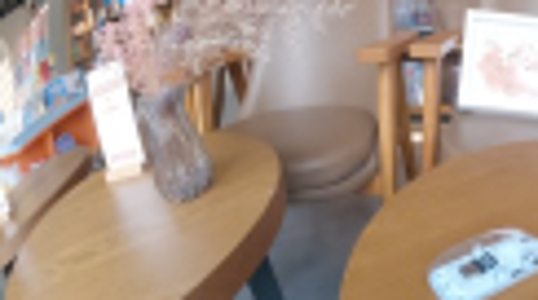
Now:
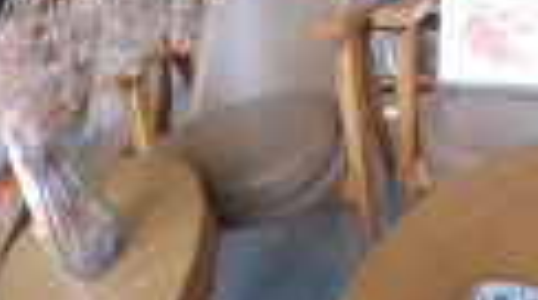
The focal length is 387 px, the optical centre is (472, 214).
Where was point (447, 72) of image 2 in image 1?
[465, 99]
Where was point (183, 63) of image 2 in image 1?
[236, 72]
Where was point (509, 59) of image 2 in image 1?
[516, 91]
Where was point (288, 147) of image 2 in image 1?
[334, 145]
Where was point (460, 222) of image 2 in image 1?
[458, 180]
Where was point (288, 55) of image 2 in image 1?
[335, 74]
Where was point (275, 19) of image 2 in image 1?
[325, 43]
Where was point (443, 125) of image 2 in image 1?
[458, 138]
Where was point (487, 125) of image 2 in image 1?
[492, 140]
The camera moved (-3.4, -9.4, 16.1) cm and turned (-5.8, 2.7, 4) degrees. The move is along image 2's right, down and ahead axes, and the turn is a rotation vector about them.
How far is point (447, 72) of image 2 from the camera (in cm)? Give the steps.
In image 1: (465, 99)
Lens distortion: too large to triangulate
Estimated depth: about 76.4 cm
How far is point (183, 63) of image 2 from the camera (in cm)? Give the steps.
In image 1: (236, 72)
Lens distortion: too large to triangulate
Estimated depth: about 95.2 cm
